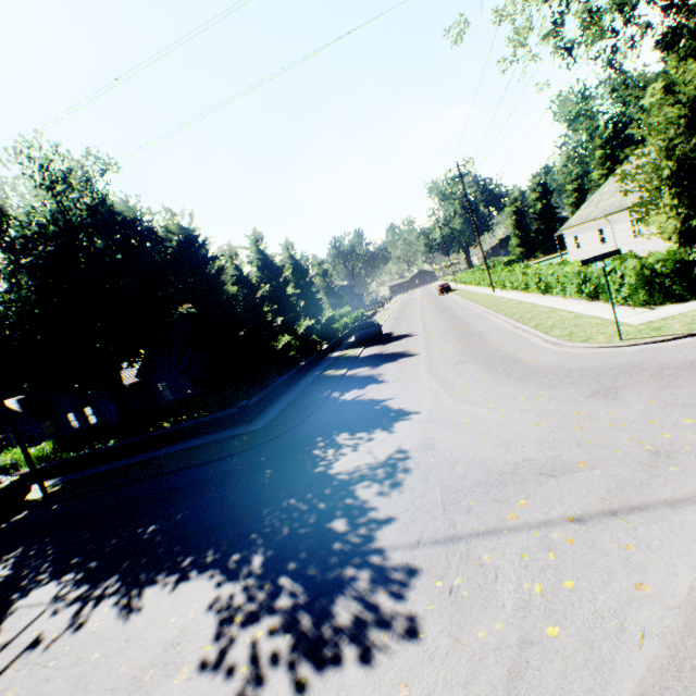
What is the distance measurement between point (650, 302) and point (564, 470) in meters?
9.94

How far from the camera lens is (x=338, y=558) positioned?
5.25m

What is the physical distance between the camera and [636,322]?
10.8 m

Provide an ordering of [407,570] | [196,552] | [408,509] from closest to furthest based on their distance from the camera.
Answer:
[407,570]
[408,509]
[196,552]

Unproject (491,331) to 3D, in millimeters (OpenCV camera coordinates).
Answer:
(7024, -828, 17094)

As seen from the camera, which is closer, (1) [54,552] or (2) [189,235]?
(1) [54,552]

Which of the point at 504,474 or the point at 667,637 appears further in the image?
the point at 504,474

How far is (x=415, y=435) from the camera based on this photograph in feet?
27.8

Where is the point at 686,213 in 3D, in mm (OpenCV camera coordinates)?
(8107, -3214, 8328)

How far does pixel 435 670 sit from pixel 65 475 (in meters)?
20.8

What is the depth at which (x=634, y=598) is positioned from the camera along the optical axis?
3.35 meters

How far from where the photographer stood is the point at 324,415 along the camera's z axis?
1261cm

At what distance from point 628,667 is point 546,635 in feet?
2.01

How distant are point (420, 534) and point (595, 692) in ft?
8.38

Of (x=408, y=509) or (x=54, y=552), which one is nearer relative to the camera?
(x=408, y=509)

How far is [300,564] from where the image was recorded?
539 cm

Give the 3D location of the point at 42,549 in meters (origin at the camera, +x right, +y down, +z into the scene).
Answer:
(-8.29, 5.48, 9.45)

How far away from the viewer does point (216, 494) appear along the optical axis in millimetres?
9078

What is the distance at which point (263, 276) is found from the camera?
83.3 feet

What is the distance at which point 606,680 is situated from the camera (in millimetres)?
2832

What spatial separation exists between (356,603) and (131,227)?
1995 cm

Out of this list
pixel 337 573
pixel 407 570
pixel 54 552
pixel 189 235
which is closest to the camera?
pixel 407 570

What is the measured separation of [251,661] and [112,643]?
2.66m
